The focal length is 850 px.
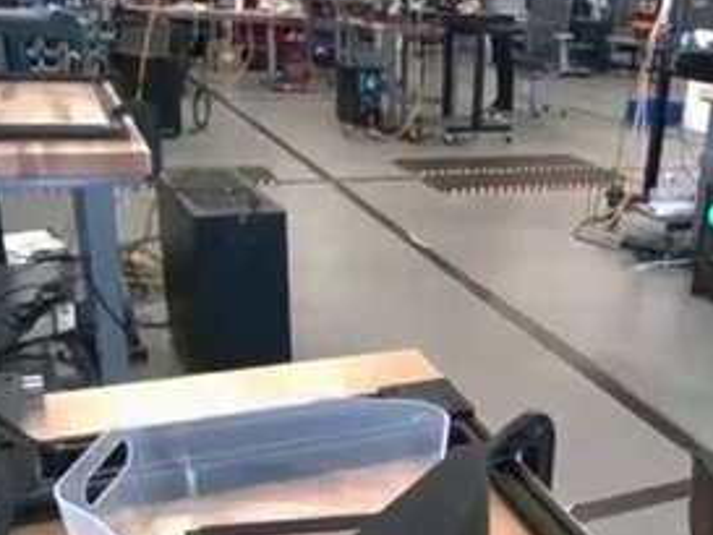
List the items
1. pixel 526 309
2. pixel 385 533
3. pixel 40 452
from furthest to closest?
1. pixel 526 309
2. pixel 40 452
3. pixel 385 533

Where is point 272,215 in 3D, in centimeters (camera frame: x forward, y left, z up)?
(242.6, 21.3, 13.8)

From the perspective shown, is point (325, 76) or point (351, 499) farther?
point (325, 76)

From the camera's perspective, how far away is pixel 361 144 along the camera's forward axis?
5.725 meters

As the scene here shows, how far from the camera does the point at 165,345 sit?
2.774 meters

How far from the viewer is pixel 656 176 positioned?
433.0 centimetres

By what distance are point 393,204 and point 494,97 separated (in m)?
1.713

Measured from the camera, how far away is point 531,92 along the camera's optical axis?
19.201 ft

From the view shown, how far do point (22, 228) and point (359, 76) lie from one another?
295.1cm

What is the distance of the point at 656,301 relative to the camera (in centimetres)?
336.7

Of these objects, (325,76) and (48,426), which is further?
(325,76)

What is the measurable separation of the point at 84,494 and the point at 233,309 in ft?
6.300

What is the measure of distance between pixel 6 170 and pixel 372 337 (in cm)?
157.9

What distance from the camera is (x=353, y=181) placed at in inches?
203.00

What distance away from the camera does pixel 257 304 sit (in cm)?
249.0

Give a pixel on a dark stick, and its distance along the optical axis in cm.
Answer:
[280,531], 54.8 cm

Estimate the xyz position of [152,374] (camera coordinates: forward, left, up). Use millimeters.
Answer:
(2569, 565, -312)

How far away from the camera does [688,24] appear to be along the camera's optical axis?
3.445 m
